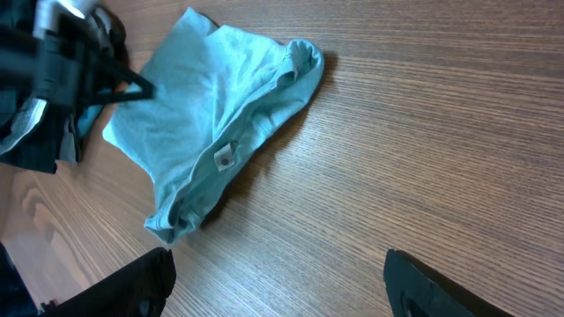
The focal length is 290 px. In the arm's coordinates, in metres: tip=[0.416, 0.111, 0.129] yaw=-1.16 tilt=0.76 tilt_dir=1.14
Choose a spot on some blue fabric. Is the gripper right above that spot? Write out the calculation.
Blue fabric: at (235, 80)
Going straight down, the gripper lands at: (380, 223)
Gap right in the picture ≈ -0.140 m
Gap up in the picture ≈ 0.137 m
Picture right, in the arm's axes = (cos(yaw), sin(yaw)) = (cos(-1.16), sin(-1.16)) = (0.399, -0.917)
Picture up, in the arm's axes = (-sin(yaw), cos(yaw)) = (0.917, 0.399)
Move = gap right × picture right + gap up × picture up = -0.140 × (0.399, -0.917) + 0.137 × (0.917, 0.399) = (0.070, 0.183) m
New position = tip + move = (0.416, 0.111) + (0.070, 0.183) = (0.486, 0.294) m
Distance to move = √(0.070² + 0.183²) = 0.196 m
Lined up (within 0.02 m)? 0.196 ≥ 0.02, so no
